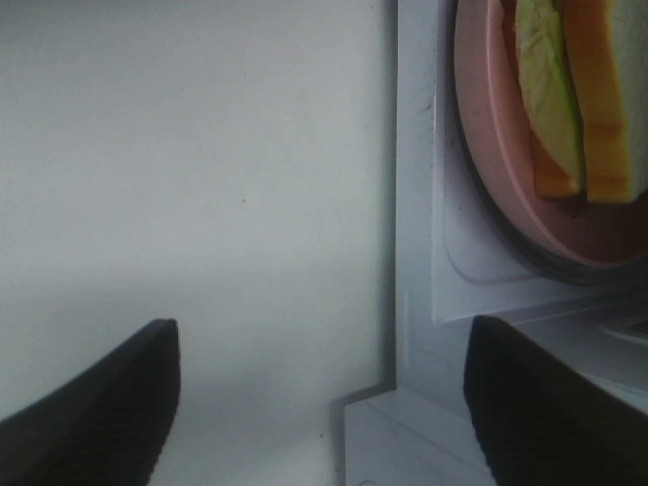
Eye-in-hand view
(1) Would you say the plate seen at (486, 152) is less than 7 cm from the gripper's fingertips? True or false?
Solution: False.
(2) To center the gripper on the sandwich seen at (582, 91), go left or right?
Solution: right
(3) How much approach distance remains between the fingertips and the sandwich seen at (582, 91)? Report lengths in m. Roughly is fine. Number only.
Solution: 0.14
